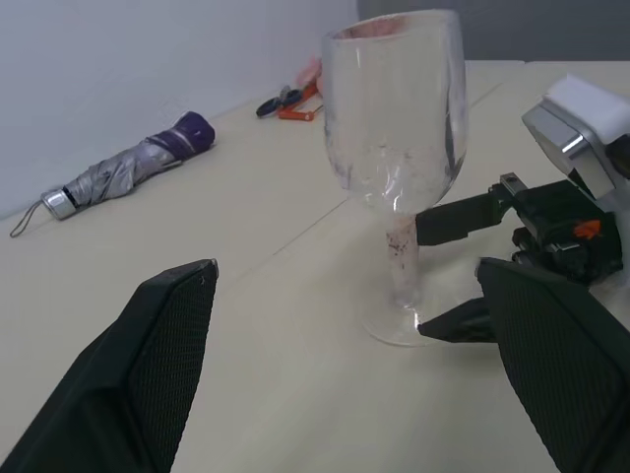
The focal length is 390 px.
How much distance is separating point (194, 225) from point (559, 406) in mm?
376

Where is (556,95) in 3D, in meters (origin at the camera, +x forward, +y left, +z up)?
(0.172, -0.108, 0.064)

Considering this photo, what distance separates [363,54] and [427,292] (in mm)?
173

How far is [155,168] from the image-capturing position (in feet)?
1.686

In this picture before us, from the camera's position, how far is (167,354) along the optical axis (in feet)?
0.230

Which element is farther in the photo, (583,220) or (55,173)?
(55,173)

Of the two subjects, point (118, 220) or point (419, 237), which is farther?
point (118, 220)

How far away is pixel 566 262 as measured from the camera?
19.5 cm

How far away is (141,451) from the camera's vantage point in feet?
0.203

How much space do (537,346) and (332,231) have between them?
279 mm

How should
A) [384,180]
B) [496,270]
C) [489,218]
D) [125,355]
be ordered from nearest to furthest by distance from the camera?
[125,355], [496,270], [384,180], [489,218]

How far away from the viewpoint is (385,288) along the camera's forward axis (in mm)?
284

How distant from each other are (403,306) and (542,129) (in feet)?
0.463

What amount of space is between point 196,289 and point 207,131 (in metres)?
0.505

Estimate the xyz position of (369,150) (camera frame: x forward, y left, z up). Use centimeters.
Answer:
(17.5, -2.4, 4.0)

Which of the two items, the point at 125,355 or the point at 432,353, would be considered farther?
the point at 432,353

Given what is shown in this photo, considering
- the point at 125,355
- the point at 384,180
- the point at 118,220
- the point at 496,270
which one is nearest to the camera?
the point at 125,355

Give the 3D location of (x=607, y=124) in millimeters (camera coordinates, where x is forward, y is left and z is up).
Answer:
(147, -111, 44)

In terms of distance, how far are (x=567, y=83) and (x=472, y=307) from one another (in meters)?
0.111

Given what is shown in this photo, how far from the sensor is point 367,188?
0.611ft

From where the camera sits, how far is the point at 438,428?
0.197m

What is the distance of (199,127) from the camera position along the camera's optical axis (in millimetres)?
541

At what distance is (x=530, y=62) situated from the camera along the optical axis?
632mm
